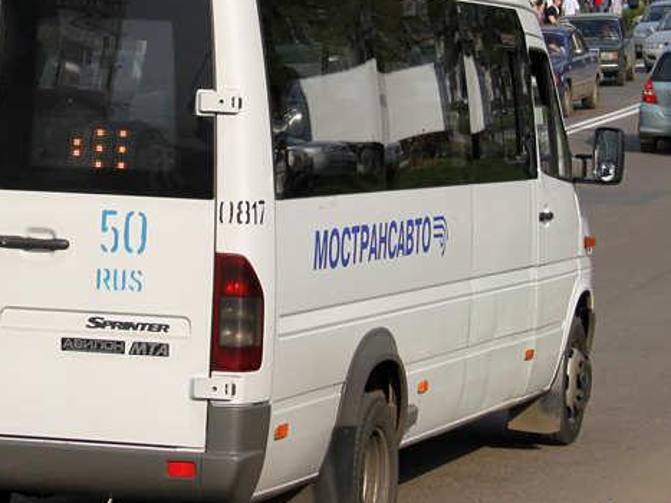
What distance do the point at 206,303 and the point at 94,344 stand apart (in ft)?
1.36

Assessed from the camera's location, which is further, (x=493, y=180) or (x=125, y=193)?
(x=493, y=180)

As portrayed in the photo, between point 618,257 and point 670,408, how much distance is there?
7647mm

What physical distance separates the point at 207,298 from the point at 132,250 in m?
0.30

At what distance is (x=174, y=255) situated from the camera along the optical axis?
583cm

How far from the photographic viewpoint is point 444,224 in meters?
7.50

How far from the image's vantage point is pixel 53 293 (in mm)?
5924

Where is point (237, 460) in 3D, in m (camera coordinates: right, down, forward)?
(-0.32, 0.69, 5.82)

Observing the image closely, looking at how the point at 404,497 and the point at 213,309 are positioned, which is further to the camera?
the point at 404,497

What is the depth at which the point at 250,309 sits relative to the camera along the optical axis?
584cm

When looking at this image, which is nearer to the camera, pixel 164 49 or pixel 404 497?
pixel 164 49

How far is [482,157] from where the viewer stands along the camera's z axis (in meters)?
7.98

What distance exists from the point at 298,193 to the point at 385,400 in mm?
1313

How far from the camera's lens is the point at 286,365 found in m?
6.07

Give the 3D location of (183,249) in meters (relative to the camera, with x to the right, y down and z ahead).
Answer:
(-0.50, -0.01, 5.82)

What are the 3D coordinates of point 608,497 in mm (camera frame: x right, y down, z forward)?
(1258, 1139, 8342)

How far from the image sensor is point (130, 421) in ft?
19.3

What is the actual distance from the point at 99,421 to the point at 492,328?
2.70 metres

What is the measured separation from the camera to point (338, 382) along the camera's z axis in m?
6.53

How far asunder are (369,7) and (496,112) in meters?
1.43

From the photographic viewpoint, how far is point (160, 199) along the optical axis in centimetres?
584
